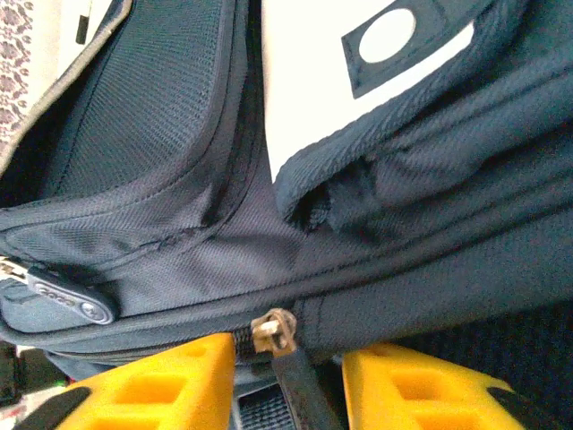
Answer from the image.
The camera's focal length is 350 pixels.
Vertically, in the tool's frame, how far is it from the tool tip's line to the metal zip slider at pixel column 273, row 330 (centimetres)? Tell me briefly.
Moving 1.3 centimeters up aligns it.
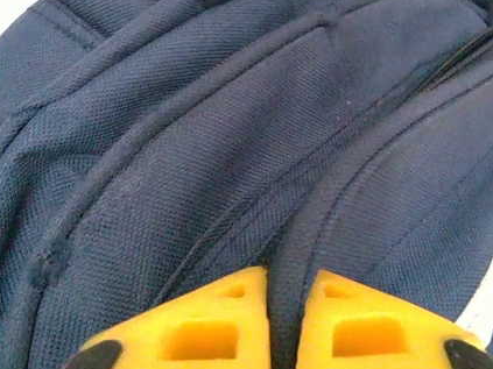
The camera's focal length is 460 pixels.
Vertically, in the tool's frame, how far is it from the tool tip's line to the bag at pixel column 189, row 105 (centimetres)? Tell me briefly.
Moving 2.4 centimeters up aligns it.
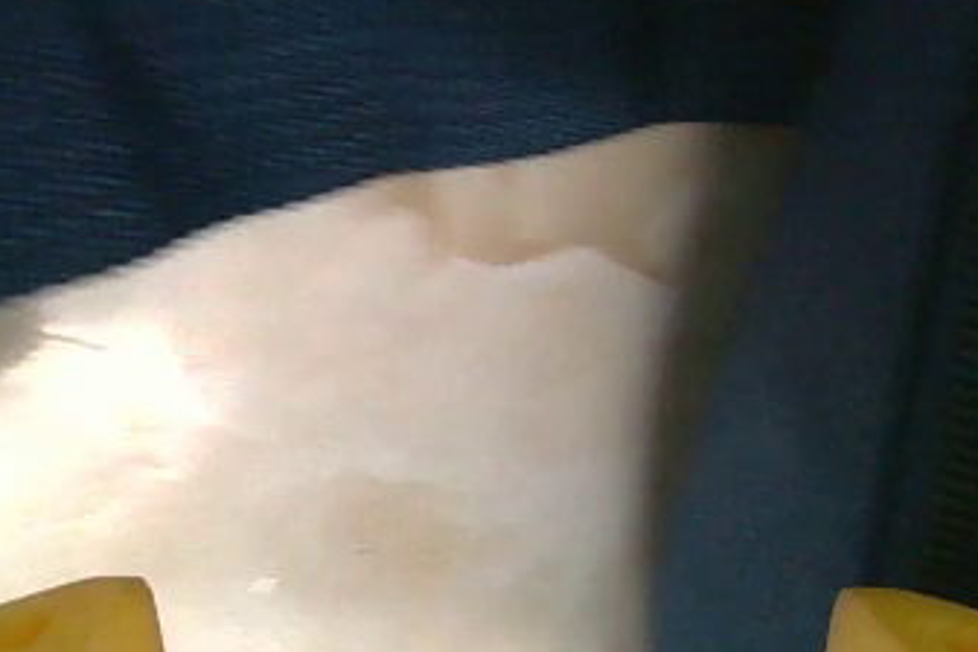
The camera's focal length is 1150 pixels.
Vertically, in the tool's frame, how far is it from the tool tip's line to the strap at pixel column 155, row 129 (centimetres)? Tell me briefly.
Moving 3.6 centimeters up aligns it.
